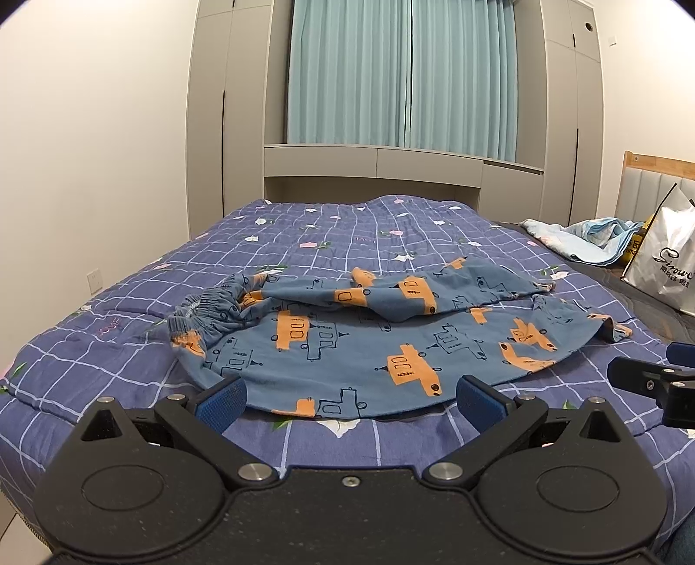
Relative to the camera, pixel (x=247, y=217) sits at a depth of 111.9 centimetres.
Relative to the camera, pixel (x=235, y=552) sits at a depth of 3.7 centimetres.
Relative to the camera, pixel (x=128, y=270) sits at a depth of 135.5 centimetres.
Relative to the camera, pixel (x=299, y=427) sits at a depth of 24.0 centimetres.
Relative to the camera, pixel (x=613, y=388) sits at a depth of 25.7 centimetres.
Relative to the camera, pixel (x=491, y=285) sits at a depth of 49.1 centimetres.
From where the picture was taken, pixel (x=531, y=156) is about 192.0 centimetres away.
